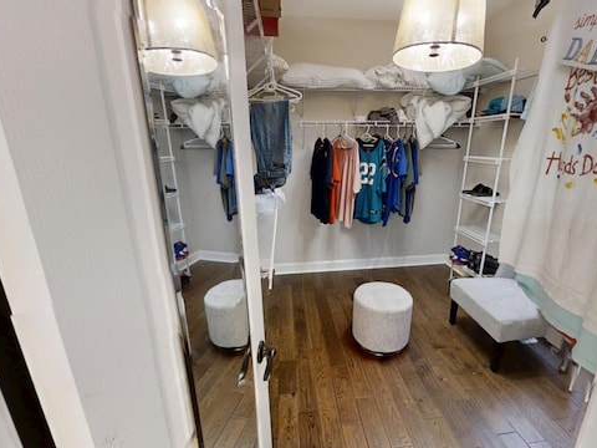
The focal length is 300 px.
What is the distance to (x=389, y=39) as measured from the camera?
2.97 meters

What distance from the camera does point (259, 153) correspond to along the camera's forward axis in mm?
2564

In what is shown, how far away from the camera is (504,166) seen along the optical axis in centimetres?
261

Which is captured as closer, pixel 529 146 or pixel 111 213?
pixel 111 213

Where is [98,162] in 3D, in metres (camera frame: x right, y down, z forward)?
(-0.17, -0.05, 0.29)

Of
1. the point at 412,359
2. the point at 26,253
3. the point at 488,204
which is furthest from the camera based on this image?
the point at 488,204

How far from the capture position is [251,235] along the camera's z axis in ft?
2.69

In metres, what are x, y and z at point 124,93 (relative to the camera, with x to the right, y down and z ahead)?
(-0.17, -0.13, 0.32)

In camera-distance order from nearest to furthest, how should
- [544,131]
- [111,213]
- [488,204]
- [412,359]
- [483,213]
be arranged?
[111,213]
[544,131]
[412,359]
[488,204]
[483,213]

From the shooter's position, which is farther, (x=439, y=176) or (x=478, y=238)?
(x=439, y=176)

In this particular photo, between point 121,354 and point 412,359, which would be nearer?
point 121,354

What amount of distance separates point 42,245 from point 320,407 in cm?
186

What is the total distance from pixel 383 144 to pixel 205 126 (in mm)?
2599

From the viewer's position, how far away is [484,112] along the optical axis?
2628mm

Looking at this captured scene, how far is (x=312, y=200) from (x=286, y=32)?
1631mm

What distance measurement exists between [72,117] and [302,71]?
278cm

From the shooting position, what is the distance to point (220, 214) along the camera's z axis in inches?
28.6

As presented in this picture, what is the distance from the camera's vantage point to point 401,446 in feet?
4.89

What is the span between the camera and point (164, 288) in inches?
15.0

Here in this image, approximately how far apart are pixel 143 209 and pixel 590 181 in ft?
2.63

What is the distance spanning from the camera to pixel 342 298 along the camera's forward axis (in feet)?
9.71

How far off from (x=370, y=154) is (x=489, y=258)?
149cm

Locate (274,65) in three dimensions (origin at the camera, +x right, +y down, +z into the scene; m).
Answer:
(-0.19, -1.32, 2.55)
